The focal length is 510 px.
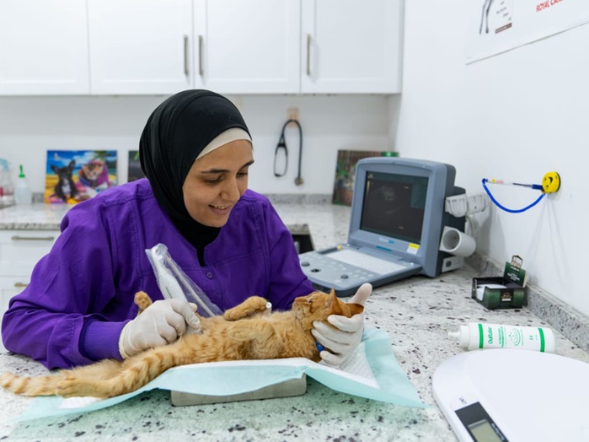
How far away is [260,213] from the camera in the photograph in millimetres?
1369

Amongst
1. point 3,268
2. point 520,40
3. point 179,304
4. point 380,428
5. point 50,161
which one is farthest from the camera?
point 50,161

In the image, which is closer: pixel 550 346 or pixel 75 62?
pixel 550 346

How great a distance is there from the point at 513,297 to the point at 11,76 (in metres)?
2.69

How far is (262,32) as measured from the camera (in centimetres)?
271

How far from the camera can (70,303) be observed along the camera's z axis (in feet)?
3.60

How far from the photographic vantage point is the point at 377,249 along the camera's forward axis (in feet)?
6.08

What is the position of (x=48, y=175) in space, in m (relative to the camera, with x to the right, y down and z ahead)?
(-1.51, -0.28, 3.07)

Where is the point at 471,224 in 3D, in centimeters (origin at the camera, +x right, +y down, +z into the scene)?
(62, 1, 183)

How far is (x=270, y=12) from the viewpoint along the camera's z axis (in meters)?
2.68

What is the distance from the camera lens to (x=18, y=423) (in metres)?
0.77

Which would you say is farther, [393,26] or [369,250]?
[393,26]

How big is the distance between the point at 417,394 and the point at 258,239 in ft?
1.98

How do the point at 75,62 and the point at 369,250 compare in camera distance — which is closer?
the point at 369,250

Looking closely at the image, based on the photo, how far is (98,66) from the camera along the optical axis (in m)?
2.71

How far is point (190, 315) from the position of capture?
3.17 ft

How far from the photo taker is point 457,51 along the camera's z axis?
1.94m

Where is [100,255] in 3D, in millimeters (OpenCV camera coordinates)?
(-445, 78, 1155)

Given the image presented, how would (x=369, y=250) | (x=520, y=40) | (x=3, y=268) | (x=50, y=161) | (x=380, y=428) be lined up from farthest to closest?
(x=50, y=161), (x=3, y=268), (x=369, y=250), (x=520, y=40), (x=380, y=428)

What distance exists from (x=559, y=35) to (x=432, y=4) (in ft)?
3.32

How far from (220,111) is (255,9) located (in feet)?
5.87

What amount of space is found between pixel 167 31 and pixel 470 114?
5.44 feet

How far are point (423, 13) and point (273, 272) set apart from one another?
5.22 ft
